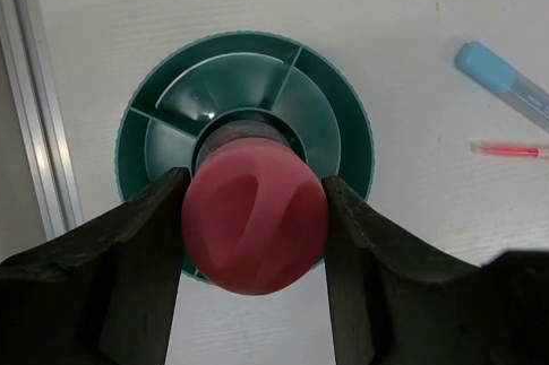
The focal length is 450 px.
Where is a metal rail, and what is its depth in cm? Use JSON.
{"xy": [18, 50], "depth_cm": 34.9}
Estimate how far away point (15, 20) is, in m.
0.346
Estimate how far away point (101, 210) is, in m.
0.342
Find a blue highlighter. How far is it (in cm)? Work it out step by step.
Position in the image: (517, 89)
Endpoints: (508, 104), (527, 79)
Span in the image = sqrt((527 - 508)**2 + (104 - 79)**2) = 31 px
Real span ~ 2.4 cm
Distance from the camera = focal length * real span / span in the image = 450 * 2.4 / 31 = 34.8 cm
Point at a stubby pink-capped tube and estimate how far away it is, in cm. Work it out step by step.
Position in the image: (254, 217)
Endpoints: (196, 266), (301, 160)
Span in the image = sqrt((301 - 196)**2 + (266 - 160)**2) = 149 px
Real span ~ 4.2 cm
Distance from the camera = focal length * real span / span in the image = 450 * 4.2 / 149 = 12.7 cm
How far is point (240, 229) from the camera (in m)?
0.121
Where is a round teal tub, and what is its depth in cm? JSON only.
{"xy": [358, 129], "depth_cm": 26.1}
